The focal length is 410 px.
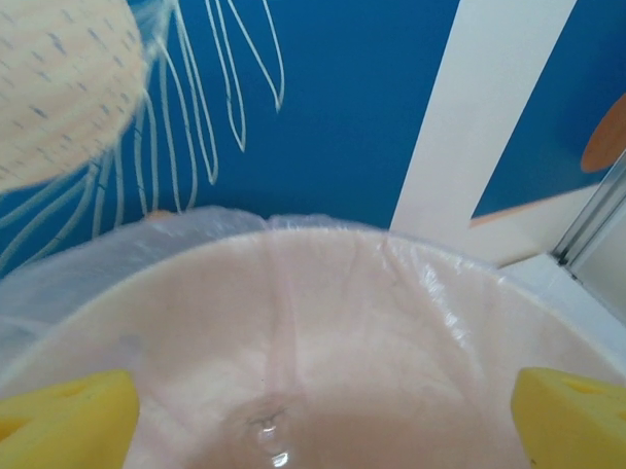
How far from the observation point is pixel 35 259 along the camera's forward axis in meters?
0.285

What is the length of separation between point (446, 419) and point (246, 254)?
162 millimetres

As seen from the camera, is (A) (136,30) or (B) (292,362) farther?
(B) (292,362)

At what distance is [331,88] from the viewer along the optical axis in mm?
291

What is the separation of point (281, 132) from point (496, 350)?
20.2 centimetres

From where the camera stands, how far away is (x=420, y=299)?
0.704ft

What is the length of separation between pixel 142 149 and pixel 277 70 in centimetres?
10.2

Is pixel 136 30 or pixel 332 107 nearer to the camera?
pixel 136 30

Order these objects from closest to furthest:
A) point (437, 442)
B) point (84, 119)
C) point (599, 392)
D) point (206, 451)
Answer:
point (599, 392) → point (84, 119) → point (437, 442) → point (206, 451)

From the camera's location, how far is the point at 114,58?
0.222 metres

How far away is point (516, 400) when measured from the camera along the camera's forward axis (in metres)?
0.092

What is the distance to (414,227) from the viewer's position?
0.457 m

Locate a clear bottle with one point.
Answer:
(266, 435)

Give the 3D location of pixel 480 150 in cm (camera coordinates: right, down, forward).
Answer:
(17.1, -8.6, 41.1)

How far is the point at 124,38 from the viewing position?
0.217 metres

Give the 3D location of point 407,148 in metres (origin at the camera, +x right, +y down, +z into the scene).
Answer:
(0.085, -0.077, 0.364)

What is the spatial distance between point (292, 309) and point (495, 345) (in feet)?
0.396

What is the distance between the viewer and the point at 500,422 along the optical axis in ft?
0.697
